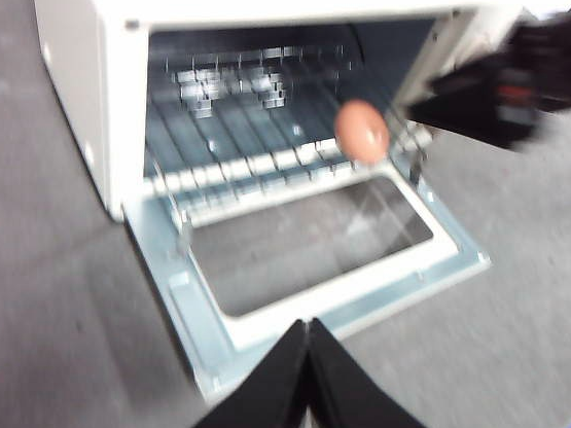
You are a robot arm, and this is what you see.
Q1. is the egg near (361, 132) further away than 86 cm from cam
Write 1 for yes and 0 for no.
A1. 0

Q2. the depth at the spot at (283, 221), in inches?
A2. 18 in

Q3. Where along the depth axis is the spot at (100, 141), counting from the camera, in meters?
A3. 0.33 m

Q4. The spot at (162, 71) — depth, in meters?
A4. 0.51 m

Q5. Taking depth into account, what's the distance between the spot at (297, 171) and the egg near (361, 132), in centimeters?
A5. 8 cm

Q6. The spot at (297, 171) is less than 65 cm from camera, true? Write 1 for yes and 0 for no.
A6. 1

